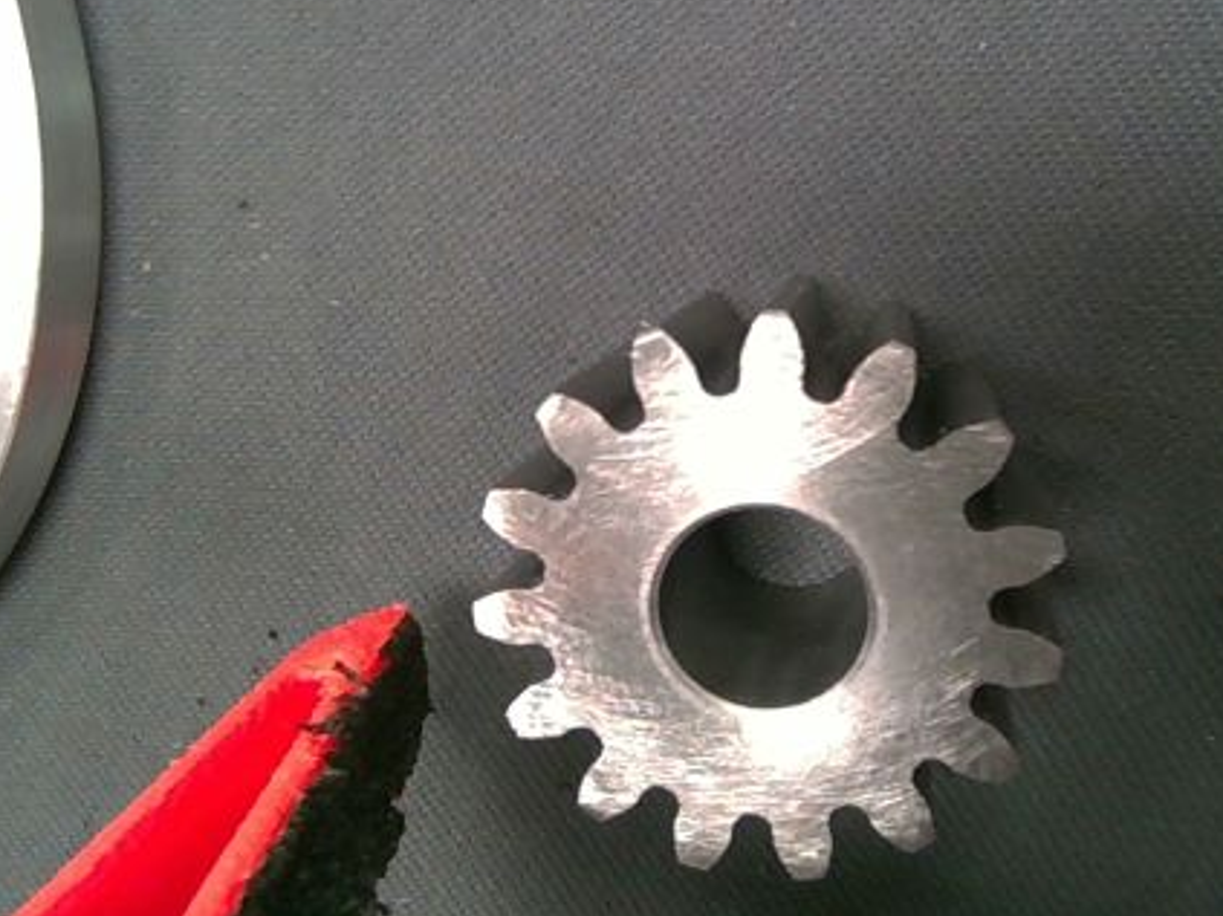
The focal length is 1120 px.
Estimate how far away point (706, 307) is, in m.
0.095
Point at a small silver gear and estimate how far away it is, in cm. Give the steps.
Position in the image: (709, 455)
Edge pixels: (753, 816), (791, 314)
Size in the image = √((791 − 753)² + (816 − 314)²) = 503 px
Real size ≈ 3.7 cm
Distance = focal length × real size ÷ size in the image = 1120 × 3.7 ÷ 503 = 8.2 cm
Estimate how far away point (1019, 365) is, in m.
0.097
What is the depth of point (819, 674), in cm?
8.4
